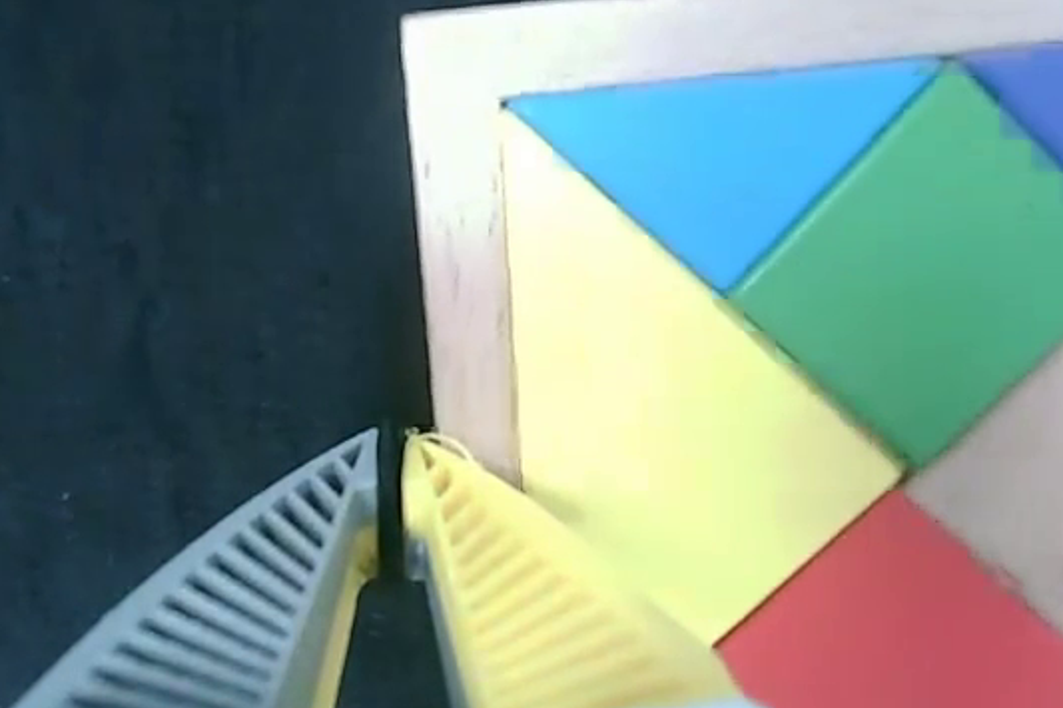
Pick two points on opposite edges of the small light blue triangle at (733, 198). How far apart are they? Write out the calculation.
True size ≈ 2.4 cm
Edge pixels: (722, 77), (741, 276)
Size in pixels = √((741 − 722)² + (276 − 77)²) = 200 px
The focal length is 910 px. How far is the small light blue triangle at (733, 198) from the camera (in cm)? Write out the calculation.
Distance = focal length × true size ÷ size in pixels = 910 × 2.4 ÷ 200 = 10.9 cm
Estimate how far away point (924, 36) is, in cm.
10.5
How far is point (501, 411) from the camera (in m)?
0.12
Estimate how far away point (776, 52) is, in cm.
10.6
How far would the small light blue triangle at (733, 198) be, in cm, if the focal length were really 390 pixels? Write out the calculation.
Distance = focal length × true size ÷ size in pixels = 390 × 2.4 ÷ 200 = 4.7 cm
